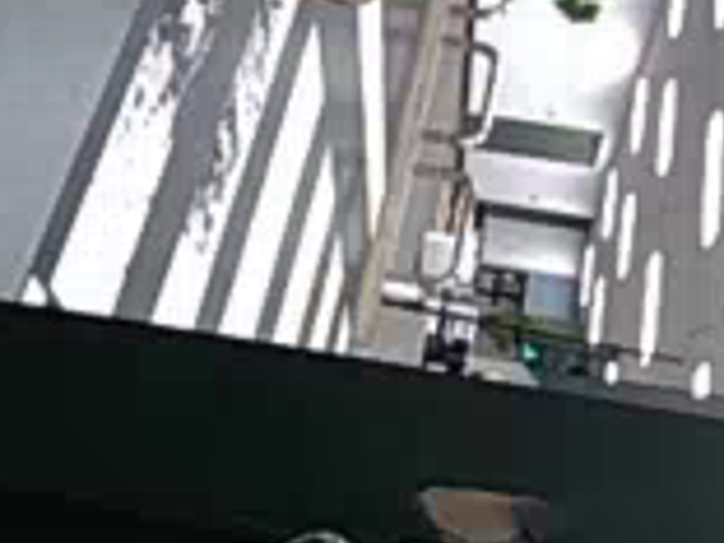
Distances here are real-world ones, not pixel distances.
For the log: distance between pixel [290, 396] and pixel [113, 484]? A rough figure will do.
I get 10 centimeters.
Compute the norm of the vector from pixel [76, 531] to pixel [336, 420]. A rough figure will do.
Roughly 14 centimeters in a straight line.
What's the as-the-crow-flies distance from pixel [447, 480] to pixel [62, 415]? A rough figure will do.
~20 centimeters
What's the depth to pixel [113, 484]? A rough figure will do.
It's roughly 50 centimeters from the lens.
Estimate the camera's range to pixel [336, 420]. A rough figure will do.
Depth: 52 centimeters.
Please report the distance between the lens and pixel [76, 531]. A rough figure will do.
50 centimeters, roughly.
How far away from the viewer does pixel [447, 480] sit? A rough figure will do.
Pixel [447, 480] sits about 50 centimeters away.
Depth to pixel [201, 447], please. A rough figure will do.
Close to 51 centimeters.
